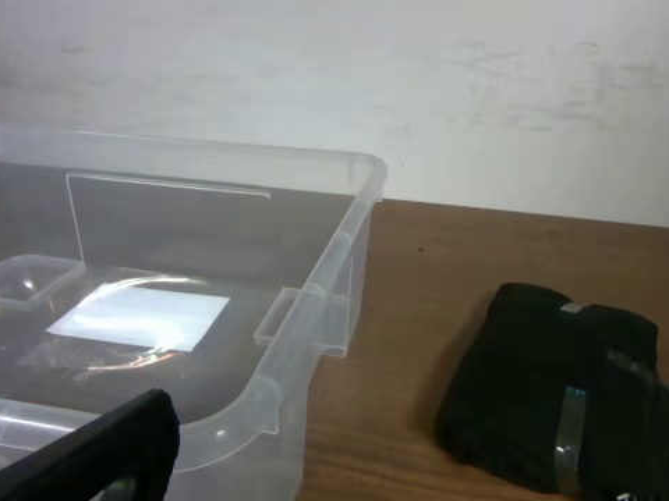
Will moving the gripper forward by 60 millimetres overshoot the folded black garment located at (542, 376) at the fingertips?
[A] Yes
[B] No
[B] No
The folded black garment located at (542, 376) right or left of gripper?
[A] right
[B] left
[A] right
